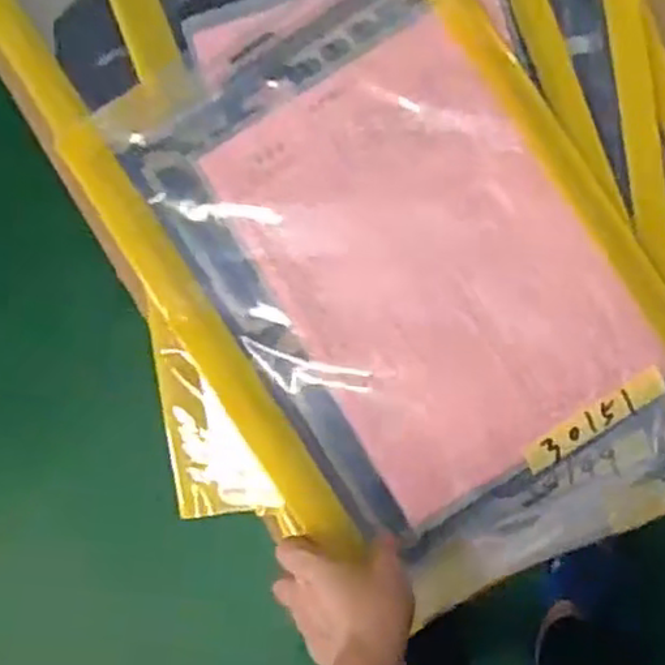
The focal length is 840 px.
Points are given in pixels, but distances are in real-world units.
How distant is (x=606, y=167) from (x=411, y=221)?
0.14m

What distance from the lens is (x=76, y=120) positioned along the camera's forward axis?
63.8cm

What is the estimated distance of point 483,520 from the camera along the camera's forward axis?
565 mm

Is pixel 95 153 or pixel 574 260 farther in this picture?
pixel 95 153

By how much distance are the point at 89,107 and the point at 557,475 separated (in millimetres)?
421

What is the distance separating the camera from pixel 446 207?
0.59m

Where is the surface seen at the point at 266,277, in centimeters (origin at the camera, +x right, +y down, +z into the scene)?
(-4.5, -3.8, 60.5)

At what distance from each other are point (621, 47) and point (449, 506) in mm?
336

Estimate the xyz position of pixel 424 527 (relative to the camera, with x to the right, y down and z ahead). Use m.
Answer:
(0.064, 0.135, 0.567)

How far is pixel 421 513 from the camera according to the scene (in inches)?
22.44

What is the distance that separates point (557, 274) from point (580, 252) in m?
0.02

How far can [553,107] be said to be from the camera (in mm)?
566

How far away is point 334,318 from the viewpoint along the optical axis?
595 mm

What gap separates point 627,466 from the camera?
0.55 metres

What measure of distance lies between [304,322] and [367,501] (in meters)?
0.13

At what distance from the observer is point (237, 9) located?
2.031 ft

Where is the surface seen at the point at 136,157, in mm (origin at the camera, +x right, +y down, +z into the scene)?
(-136, -123, 626)

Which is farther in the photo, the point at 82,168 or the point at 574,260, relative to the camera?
the point at 82,168

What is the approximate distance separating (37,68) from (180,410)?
10.37 inches

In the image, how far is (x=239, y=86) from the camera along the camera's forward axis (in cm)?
61.7
